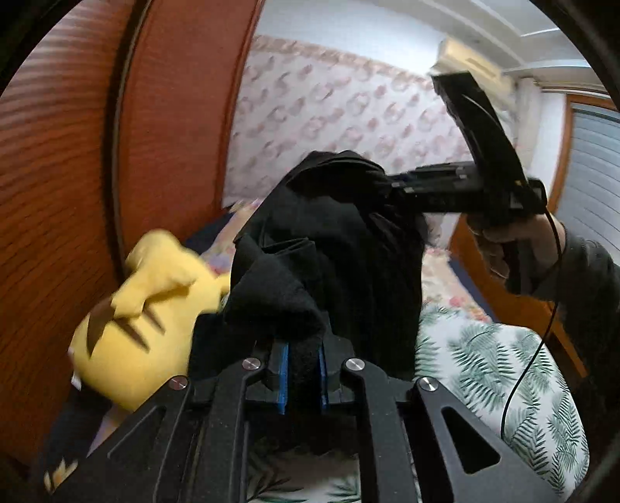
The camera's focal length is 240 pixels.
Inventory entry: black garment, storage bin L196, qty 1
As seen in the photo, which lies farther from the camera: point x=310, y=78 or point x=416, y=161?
Point x=416, y=161.
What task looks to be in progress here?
Someone is handling a black cloth or garment with two grippers, maybe to fold it.
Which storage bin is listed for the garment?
Bin L196
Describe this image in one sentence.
In a bedroom with wood panels and patterned wallpaper, a black cloth is held up over a bed by grippers, with a yellow plush toy lying to the left.
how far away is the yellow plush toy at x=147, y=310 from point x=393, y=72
228 cm.
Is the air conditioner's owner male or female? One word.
Unknown
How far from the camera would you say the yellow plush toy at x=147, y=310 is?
34 cm.
